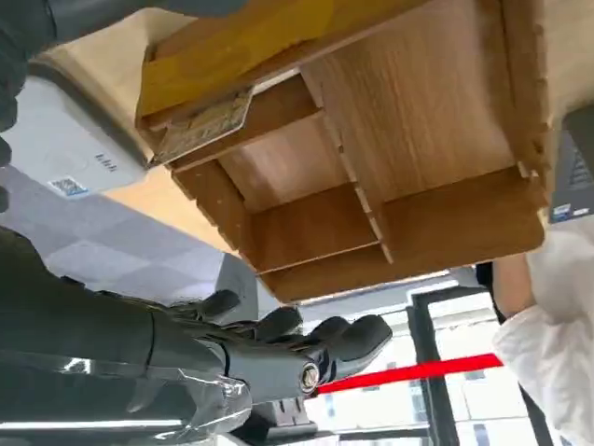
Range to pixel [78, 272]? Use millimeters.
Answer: 2596 millimeters, roughly.
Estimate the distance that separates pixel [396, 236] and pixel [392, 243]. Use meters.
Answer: Estimated: 0.006 meters.
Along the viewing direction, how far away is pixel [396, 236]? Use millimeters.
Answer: 296 millimeters or so.
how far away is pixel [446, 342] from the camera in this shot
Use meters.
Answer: Roughly 3.465 meters.
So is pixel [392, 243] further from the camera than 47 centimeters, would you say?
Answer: no
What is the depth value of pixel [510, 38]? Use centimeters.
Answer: Depth: 22.0 centimeters.
